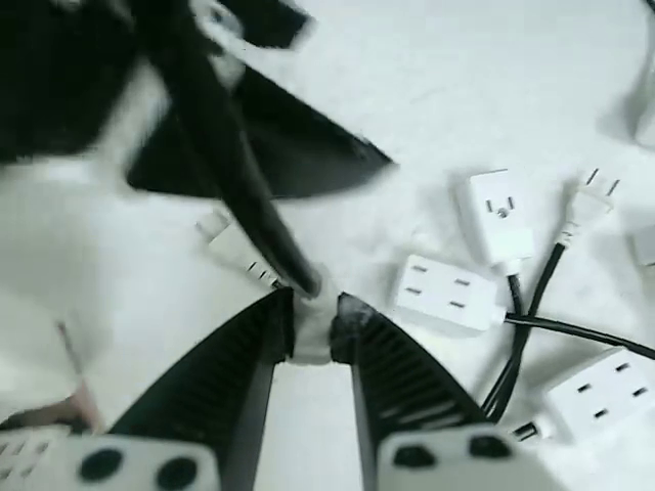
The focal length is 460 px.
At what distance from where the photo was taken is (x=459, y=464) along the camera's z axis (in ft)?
0.240

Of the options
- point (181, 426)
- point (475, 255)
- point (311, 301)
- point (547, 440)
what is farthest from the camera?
point (475, 255)

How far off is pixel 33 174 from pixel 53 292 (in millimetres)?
80

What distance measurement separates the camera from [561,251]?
258 mm

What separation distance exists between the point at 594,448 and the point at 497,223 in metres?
0.117

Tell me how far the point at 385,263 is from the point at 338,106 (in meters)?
0.121

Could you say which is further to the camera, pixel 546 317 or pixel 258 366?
pixel 546 317

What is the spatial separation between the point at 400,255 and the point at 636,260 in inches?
5.16

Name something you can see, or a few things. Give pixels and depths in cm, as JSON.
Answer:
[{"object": "white plug", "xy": [310, 332], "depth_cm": 12.6}]

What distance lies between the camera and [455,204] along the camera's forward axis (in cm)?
28.3

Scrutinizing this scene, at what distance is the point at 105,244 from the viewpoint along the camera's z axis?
255mm

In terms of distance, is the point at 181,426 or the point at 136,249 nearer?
the point at 181,426

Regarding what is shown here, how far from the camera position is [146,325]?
0.236m

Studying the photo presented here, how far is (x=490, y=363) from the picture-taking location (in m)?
0.233

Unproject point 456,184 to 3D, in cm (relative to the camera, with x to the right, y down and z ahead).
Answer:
(8.4, -3.4, 29.0)

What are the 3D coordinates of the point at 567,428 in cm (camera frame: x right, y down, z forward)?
(10.9, 8.4, 20.7)

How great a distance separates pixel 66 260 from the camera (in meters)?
0.250

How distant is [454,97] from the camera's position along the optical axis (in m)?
0.327
